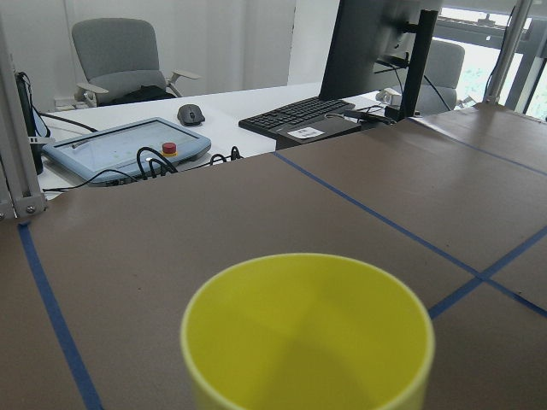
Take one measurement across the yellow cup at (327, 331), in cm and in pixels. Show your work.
True size ≈ 7.5 cm
Endpoints: (181, 331), (432, 331)
Size in the image = 432 − 181 = 251 px
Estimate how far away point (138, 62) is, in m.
2.057
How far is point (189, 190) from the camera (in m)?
0.568
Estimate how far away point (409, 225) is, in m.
0.539
